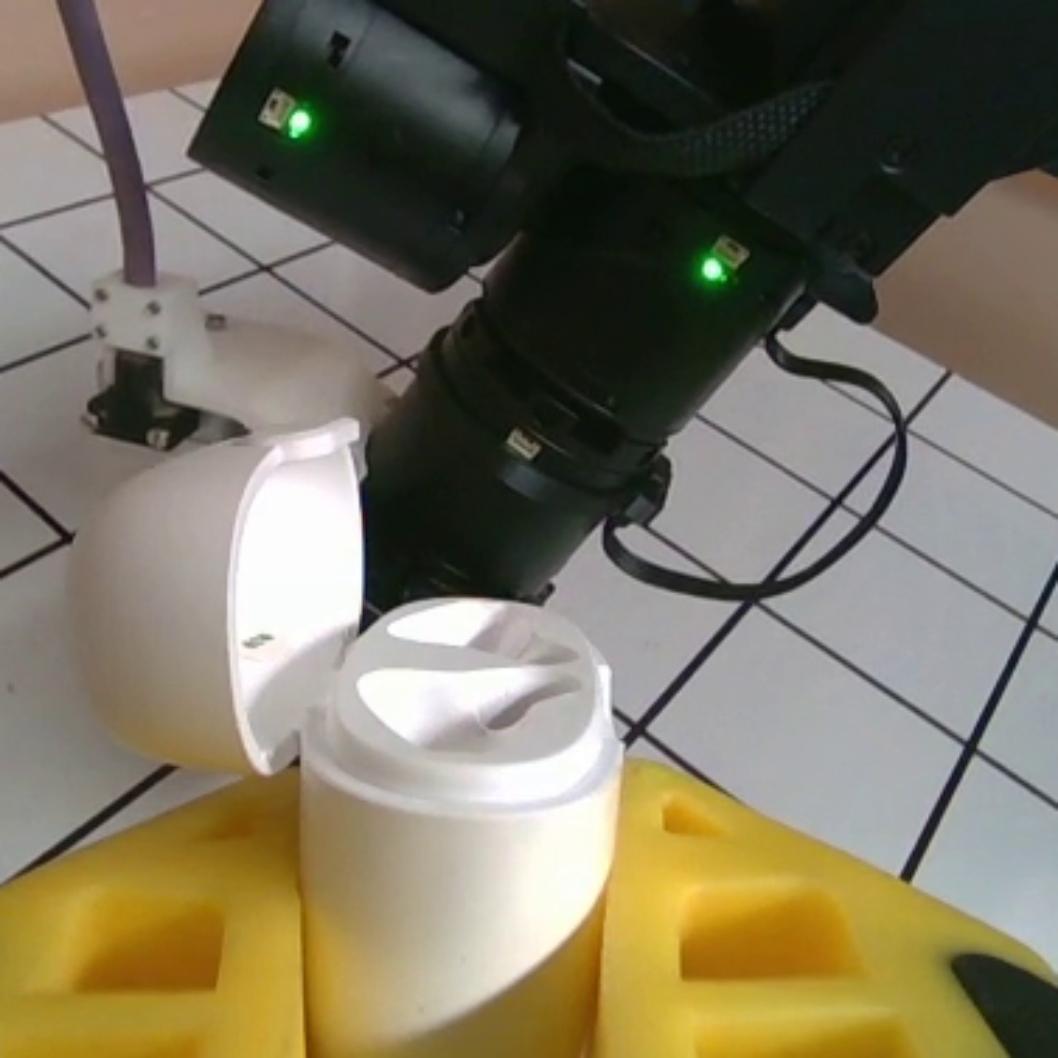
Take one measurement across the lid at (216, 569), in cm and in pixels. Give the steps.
True size ≈ 2.2 cm
Endpoints: (216, 444), (216, 770)
Size in the image = 770 - 444 = 326 px
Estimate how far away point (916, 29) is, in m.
0.168
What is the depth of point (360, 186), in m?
0.208
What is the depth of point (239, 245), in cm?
60.8
